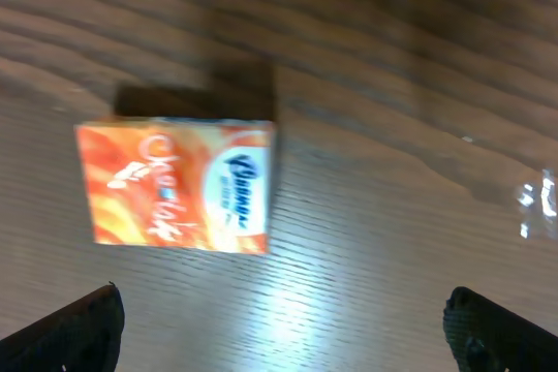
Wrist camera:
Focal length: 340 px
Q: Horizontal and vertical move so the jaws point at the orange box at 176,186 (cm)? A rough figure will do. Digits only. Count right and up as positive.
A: [-4, 1]
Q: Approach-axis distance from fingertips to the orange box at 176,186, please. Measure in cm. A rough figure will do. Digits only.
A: 5
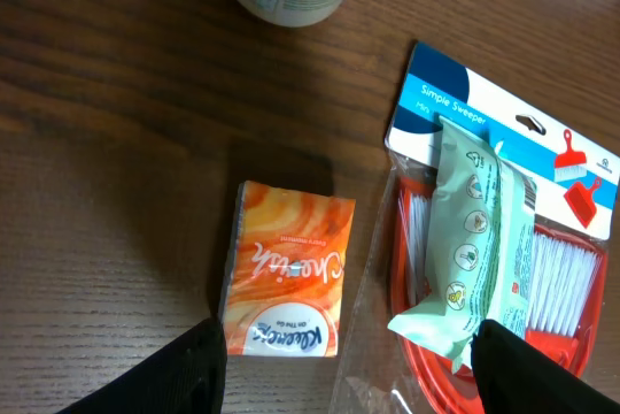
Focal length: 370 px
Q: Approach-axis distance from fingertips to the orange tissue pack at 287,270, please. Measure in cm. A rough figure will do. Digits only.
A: 6
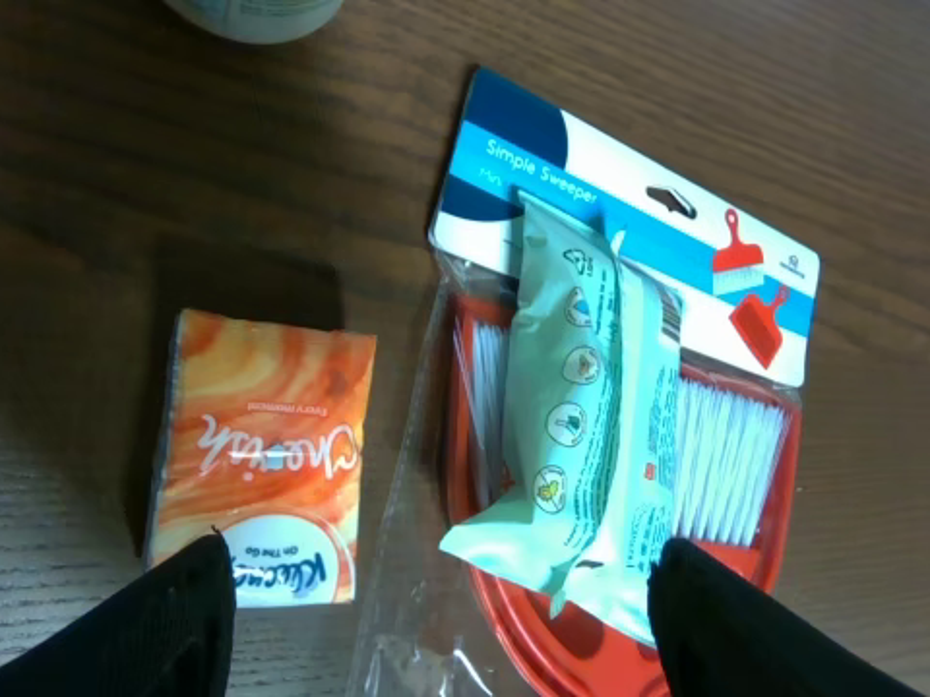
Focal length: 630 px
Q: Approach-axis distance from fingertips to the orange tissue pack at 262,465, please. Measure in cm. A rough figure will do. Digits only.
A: 6
